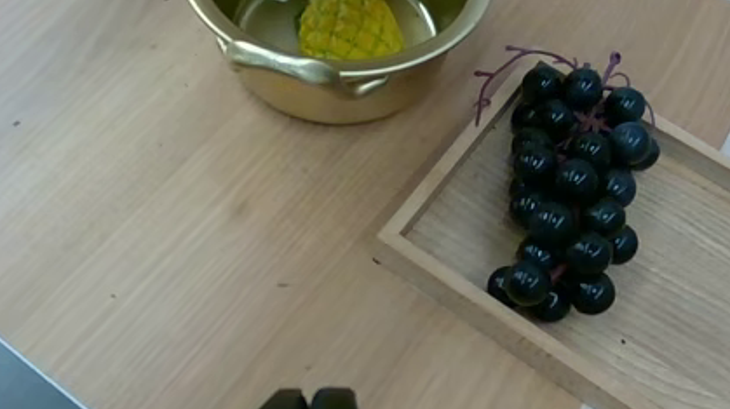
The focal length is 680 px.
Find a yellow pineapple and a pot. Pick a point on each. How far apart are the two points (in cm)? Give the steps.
Yellow pineapple: pixel (347, 25), depth ≈ 35.9 cm
Pot: pixel (438, 2), depth ≈ 38.3 cm
Offset in the image plane ≈ 5.4 cm
Depth offset = 38.3 − 35.9 = 2.4 cm
Straight-line distance = √(offset in the image plane² + depth offset²) = √(5.4² + 2.4²) = 5.9 cm
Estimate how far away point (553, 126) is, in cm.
34.6
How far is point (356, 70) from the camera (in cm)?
31.7
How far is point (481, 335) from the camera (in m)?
0.338
